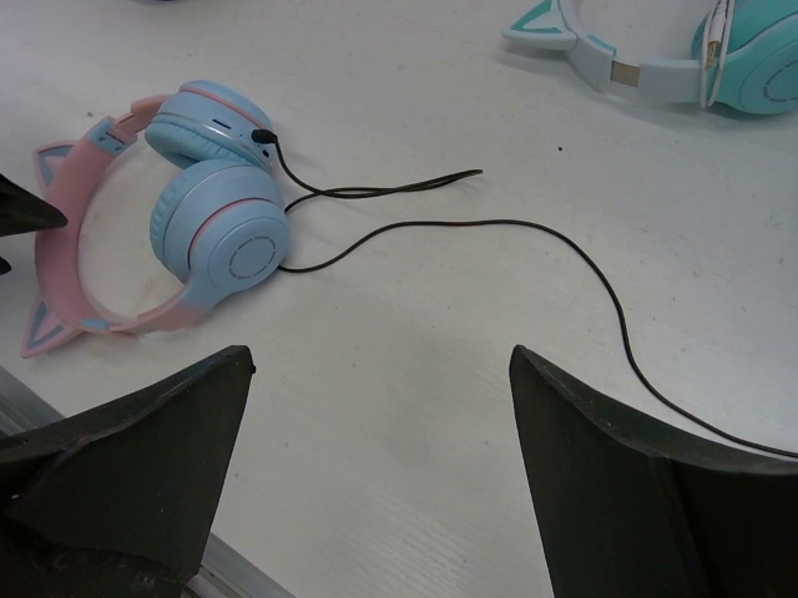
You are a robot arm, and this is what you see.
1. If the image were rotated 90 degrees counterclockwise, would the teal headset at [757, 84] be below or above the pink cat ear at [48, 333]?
above
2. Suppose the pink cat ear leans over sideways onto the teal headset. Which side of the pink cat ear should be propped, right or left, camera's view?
right
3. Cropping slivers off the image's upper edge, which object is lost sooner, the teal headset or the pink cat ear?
the teal headset
